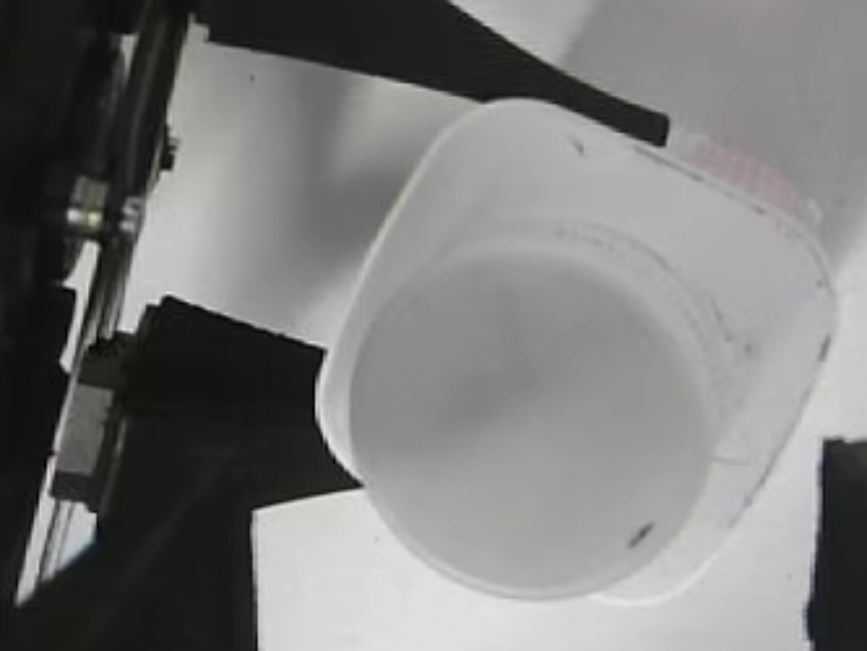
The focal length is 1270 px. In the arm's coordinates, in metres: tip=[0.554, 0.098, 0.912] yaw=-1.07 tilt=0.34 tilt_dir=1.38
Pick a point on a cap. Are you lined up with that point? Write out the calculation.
Cap: pixel (519, 410)
Going straight down, the gripper lands at: (563, 495)
Error right in the picture ≈ -0.005 m
Error up in the picture ≈ 0.009 m
Picture right, in the arm's axes = (cos(yaw), sin(yaw)) = (cos(-1.07), sin(-1.07)) = (0.480, -0.877)
Picture up, in the arm's axes = (-sin(yaw), cos(yaw)) = (0.877, 0.480)
Move = error right × picture right + error up × picture up = -0.005 × (0.480, -0.877) + 0.009 × (0.877, 0.480) = (0.005, 0.009) m
Goal = tip + move = (0.554, 0.098) + (0.005, 0.009) = (0.559, 0.107) m
Length of the move = √(0.005² + 0.009²) = 0.010 m
Lined up (within 0.02 m)? 0.010 < 0.02, so yes
